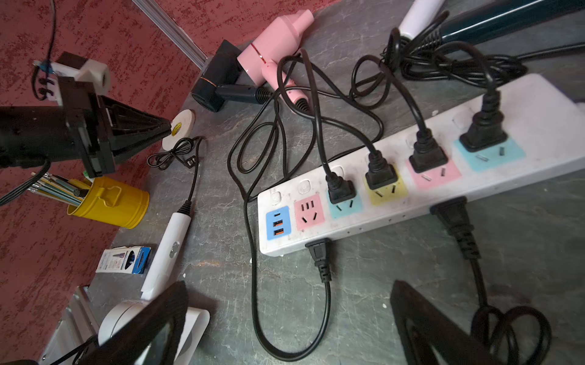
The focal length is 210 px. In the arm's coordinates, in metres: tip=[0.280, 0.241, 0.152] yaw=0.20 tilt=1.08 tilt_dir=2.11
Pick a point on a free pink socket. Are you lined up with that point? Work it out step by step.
Free pink socket: at (309, 216)
Spot straight below the gripper: (366, 301)
Offset right in the image ≈ -0.040 m
Offset up in the image ≈ 0.079 m
Image right, in the arm's axes = (cos(yaw), sin(yaw)) = (cos(0.20), sin(0.20)) = (0.980, 0.199)
Image up, in the arm's axes = (-sin(yaw), cos(yaw)) = (-0.199, 0.980)
Move = offset right × image right + offset up × image up = -0.040 × (0.980, 0.199) + 0.079 × (-0.199, 0.980) = (-0.055, 0.069) m
Goal = tip + move = (0.280, 0.241) + (-0.055, 0.069) = (0.225, 0.310) m
Distance to move = √((-0.055)² + 0.069²) = 0.088 m
Lined up (within 0.02 m)? 0.088 ≥ 0.02, so no
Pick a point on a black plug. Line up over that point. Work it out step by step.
Black plug: at (484, 134)
Spot straight below the gripper: (366, 301)
Offset right in the image ≈ 0.122 m
Offset up in the image ≈ 0.107 m
Image right, in the arm's axes = (cos(yaw), sin(yaw)) = (cos(0.20), sin(0.20)) = (0.980, 0.199)
Image up, in the arm's axes = (-sin(yaw), cos(yaw)) = (-0.199, 0.980)
Move = offset right × image right + offset up × image up = 0.122 × (0.980, 0.199) + 0.107 × (-0.199, 0.980) = (0.098, 0.129) m
Goal = tip + move = (0.280, 0.241) + (0.098, 0.129) = (0.378, 0.370) m
Distance to move = √(0.098² + 0.129²) = 0.162 m
Already lined up (within 0.02 m)? 0.162 ≥ 0.02, so no
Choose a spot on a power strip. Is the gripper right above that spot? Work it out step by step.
Power strip: at (482, 170)
Spot straight below the gripper: (366, 301)
Offset right in the image ≈ 0.116 m
Offset up in the image ≈ 0.087 m
Image right, in the arm's axes = (cos(yaw), sin(yaw)) = (cos(0.20), sin(0.20)) = (0.980, 0.199)
Image up, in the arm's axes = (-sin(yaw), cos(yaw)) = (-0.199, 0.980)
Move = offset right × image right + offset up × image up = 0.116 × (0.980, 0.199) + 0.087 × (-0.199, 0.980) = (0.096, 0.108) m
Goal = tip + move = (0.280, 0.241) + (0.096, 0.108) = (0.376, 0.349) m
Distance to move = √(0.096² + 0.108²) = 0.144 m
Lined up (within 0.02 m)? 0.144 ≥ 0.02, so no
